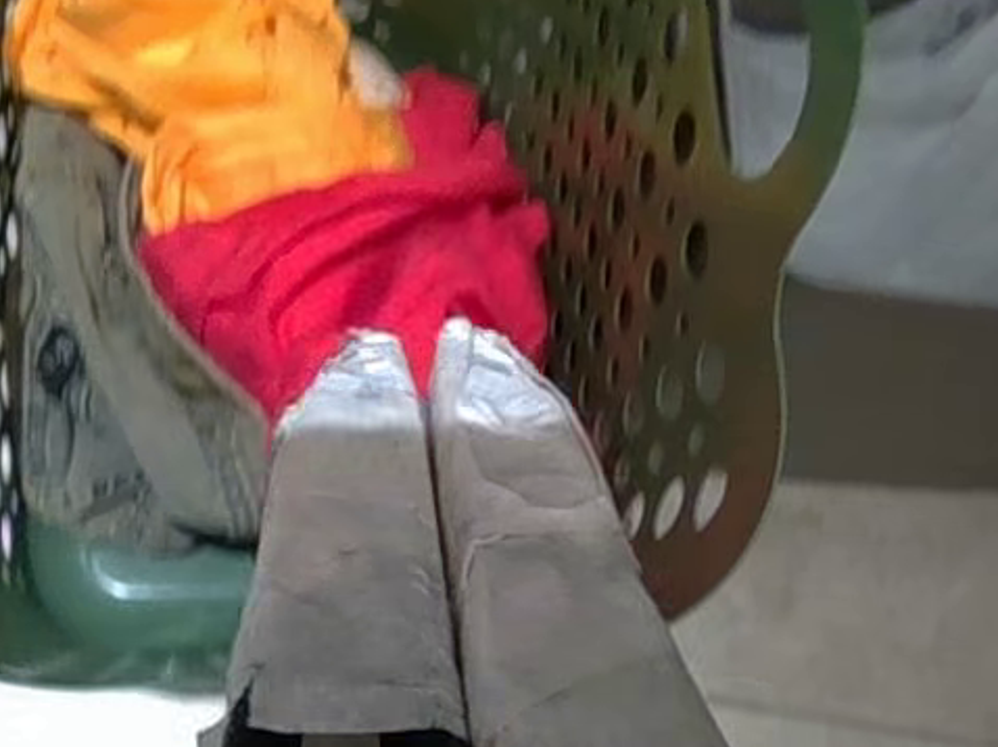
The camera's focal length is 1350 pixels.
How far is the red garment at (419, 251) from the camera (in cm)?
58.6
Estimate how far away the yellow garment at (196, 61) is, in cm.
63.3
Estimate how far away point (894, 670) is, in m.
0.655
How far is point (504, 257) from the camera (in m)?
0.551
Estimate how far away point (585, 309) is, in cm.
53.9
